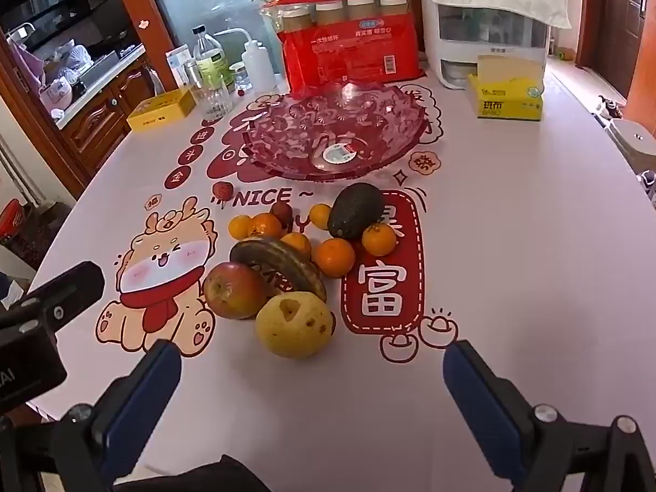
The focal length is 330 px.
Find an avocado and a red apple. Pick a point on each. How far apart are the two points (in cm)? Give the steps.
Avocado: pixel (357, 208), depth ≈ 38.0 cm
Red apple: pixel (236, 291), depth ≈ 34.2 cm
Offset across the image ≈ 16.1 cm
Depth offset = 38.0 - 34.2 = 3.8 cm
Total distance = √(offset across the image² + depth offset²) = √(16.1² + 3.8²) = 16.5 cm
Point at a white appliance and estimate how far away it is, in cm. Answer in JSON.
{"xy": [484, 1], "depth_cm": 40.2}
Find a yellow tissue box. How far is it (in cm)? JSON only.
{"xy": [161, 110], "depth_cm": 73.2}
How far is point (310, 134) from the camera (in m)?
0.565
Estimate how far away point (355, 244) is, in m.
0.408
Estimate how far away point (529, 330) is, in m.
0.294
